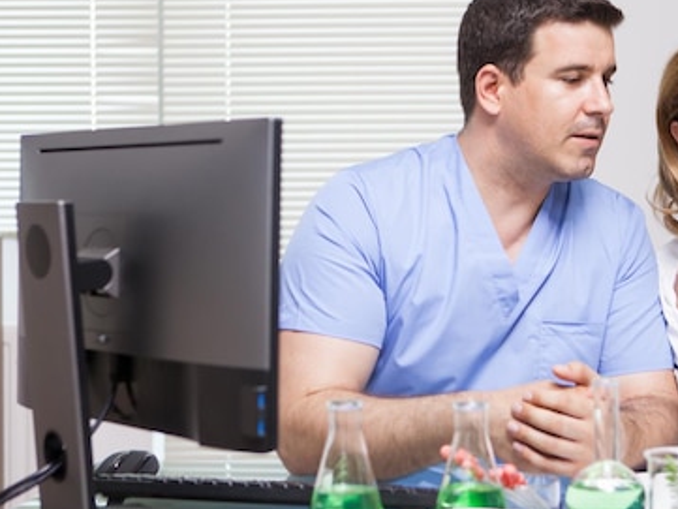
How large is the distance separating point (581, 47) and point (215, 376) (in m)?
0.93

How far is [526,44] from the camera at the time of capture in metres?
2.08

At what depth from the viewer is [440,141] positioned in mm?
2226

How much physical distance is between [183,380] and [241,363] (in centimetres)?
11

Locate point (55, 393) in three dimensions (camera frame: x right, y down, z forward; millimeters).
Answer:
(-304, 149, 1467)

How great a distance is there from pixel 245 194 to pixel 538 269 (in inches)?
32.2

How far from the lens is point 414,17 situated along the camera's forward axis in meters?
3.42

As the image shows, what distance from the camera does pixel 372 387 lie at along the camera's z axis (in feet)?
6.98

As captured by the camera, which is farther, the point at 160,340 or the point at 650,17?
the point at 650,17

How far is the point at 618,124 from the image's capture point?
10.7ft

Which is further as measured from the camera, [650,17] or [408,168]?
[650,17]

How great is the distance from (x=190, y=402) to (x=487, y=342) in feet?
2.43

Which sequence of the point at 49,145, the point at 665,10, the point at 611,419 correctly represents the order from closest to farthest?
1. the point at 611,419
2. the point at 49,145
3. the point at 665,10

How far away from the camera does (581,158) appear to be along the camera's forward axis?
2.05m

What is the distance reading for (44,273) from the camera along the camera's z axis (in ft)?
4.81

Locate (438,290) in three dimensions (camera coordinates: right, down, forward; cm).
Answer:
(15, 6, 207)

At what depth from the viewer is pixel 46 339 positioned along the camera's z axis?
4.82 feet

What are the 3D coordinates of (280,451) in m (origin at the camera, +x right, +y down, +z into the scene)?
(-0.08, 0.27, 1.84)

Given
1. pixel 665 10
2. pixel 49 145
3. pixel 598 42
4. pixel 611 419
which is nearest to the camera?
pixel 611 419

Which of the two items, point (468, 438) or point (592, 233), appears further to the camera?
point (592, 233)

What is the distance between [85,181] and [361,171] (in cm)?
65

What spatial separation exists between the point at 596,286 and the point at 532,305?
11 centimetres

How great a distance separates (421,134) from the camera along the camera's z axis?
3.44 meters
